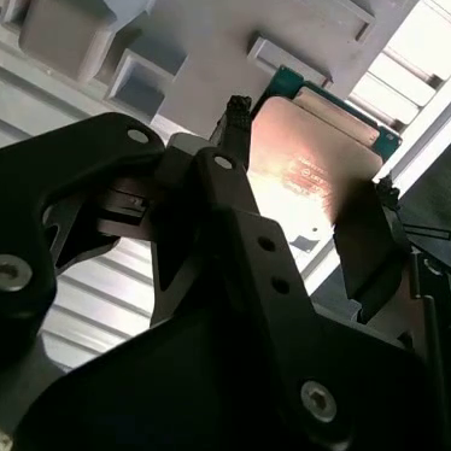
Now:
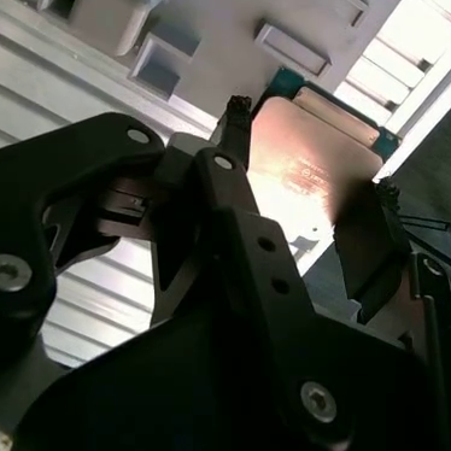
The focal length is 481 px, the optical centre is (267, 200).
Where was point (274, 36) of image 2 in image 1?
[268, 51]
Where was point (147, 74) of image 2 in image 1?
[127, 93]
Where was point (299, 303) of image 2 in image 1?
on the gripper
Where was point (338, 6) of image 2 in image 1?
[340, 18]
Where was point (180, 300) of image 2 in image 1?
on the gripper
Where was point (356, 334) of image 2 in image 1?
on the gripper
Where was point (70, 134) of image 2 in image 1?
on the gripper
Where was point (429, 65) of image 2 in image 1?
[441, 82]
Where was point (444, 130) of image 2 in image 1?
hidden
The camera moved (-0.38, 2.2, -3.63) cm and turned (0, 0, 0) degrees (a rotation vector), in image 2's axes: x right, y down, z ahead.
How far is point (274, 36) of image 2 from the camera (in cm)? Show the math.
Match in image 1: (268, 51)
Lens distortion: small
Corrected for the turn = (268, 51) rotated by (0, 0, 0) degrees = (268, 51)
Parallax in y = 51 - 36 = 15 px
Pixels from centre = 51 - 200 = -149 px
Depth = (focal length · move down - pixels from centre · move ahead) / parallax = (481 · 2.2 - (-149) · (-3.63)) / 15 = (1058.2 - 540.87) / 15 = 517.33 / 15 = 34.5 cm
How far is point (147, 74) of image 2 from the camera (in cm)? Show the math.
Match in image 1: (127, 93)
Lens distortion: small
Corrected for the turn = (127, 93) rotated by (0, 0, 0) degrees = (127, 93)
Parallax in x = 127 - 147 = -20 px
Pixels from centre = 127 - 267 = -140 px
Depth = (focal length · move right - pixels from centre · move ahead) / parallax = (481 · (-0.38) - (-140) · (-3.63)) / (-20) = (-182.78 - 508.2) / (-20) = -690.98 / (-20) = 34.5 cm
